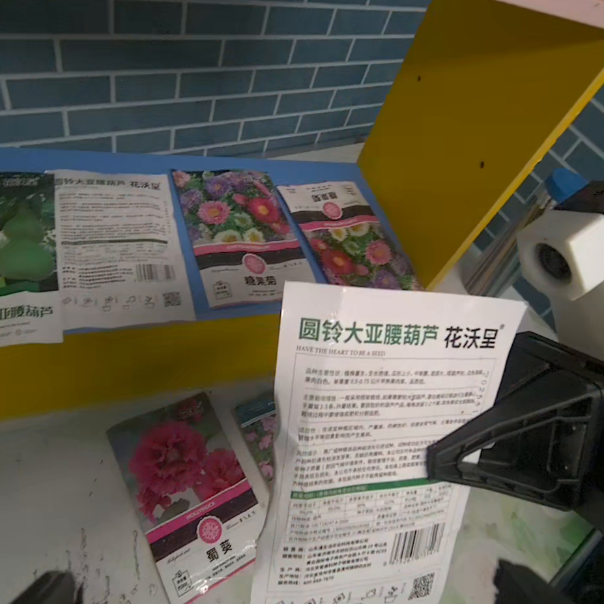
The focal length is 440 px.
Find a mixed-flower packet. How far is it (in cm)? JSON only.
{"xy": [200, 514], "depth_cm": 43.3}
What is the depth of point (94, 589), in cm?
37.8
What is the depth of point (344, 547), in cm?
21.0
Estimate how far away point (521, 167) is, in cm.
37.5
